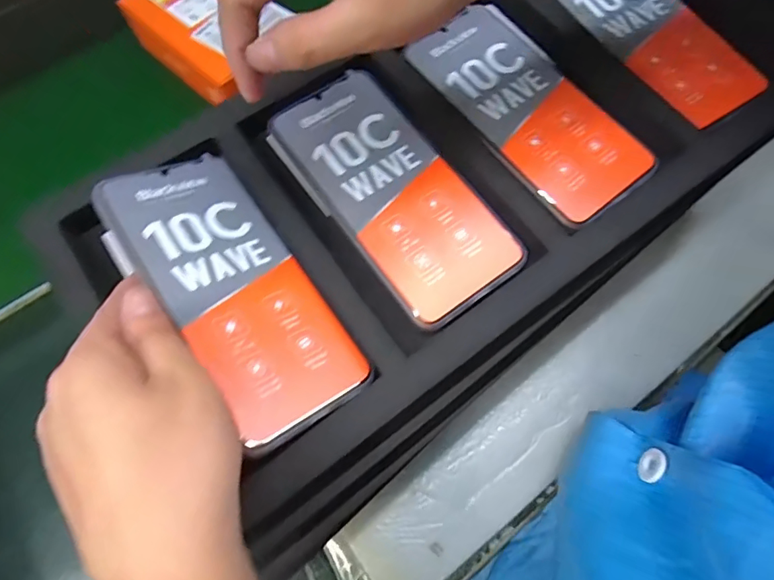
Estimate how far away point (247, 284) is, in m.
0.256
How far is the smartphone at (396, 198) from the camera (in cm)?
29.7
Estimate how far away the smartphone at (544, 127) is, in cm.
32.0
